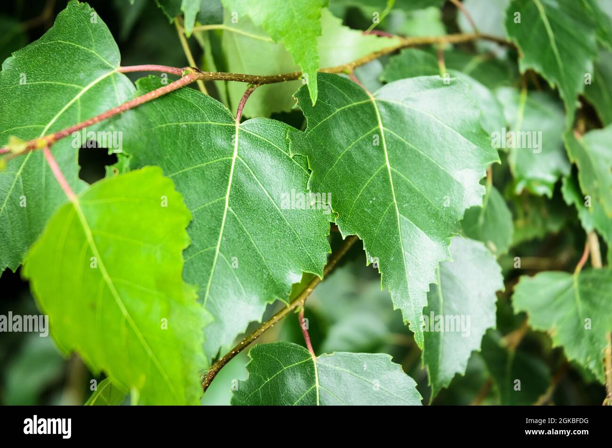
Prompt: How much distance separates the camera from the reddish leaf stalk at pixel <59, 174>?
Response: 13 cm

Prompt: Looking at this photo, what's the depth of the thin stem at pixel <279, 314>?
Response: 15 cm

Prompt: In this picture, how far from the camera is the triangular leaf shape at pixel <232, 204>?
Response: 14 cm

